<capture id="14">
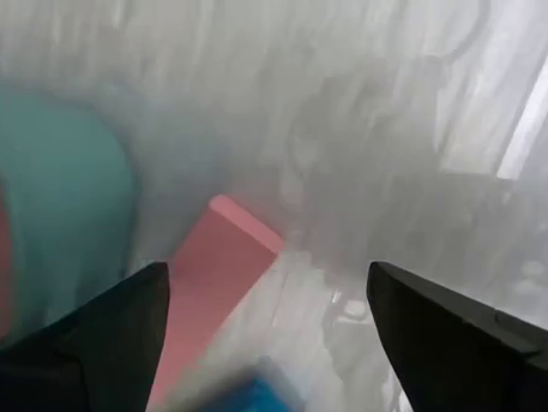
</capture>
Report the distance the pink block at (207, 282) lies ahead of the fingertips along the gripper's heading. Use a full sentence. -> Depth-wise, along the approach, the pink block at (207, 282) lies in front of the fingers by 0.006m.
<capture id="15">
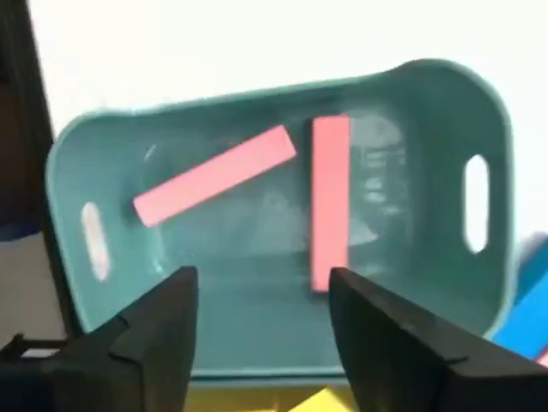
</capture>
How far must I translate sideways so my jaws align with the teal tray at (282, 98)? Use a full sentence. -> The left/right gap between the gripper fingers and the teal tray at (282, 98) measures 0.009m to the right.
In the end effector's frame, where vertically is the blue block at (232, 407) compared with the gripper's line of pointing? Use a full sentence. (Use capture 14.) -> The up/down offset of the blue block at (232, 407) from the tool axis, in the end effector's frame, is 0.052m down.
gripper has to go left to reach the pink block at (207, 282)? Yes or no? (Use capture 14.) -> Yes.
